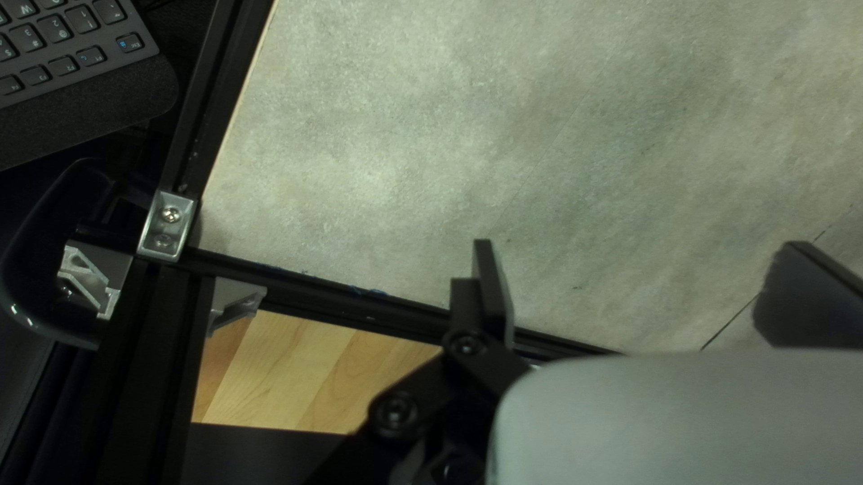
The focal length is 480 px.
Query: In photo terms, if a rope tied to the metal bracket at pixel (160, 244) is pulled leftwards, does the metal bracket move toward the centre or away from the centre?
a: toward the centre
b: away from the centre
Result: b
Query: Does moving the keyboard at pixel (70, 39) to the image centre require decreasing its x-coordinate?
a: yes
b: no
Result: b
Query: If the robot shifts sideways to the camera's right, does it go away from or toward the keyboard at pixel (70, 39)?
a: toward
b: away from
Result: b
